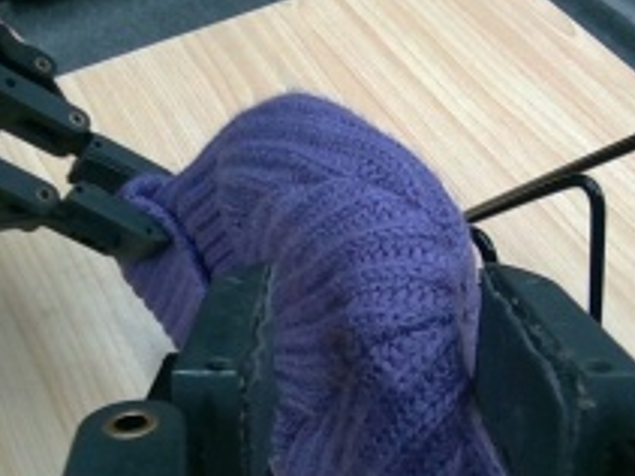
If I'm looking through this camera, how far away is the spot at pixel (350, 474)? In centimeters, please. 12.3 centimeters, roughly.
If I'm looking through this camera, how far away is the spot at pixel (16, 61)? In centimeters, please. 22.4 centimeters, roughly.
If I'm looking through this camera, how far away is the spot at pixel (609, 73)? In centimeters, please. 44.3 centimeters, roughly.
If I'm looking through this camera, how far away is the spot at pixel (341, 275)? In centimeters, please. 12.2 centimeters, roughly.
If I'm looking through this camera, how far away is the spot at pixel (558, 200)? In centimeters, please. 37.8 centimeters, roughly.
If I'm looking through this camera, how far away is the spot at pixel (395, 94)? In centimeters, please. 42.6 centimeters, roughly.
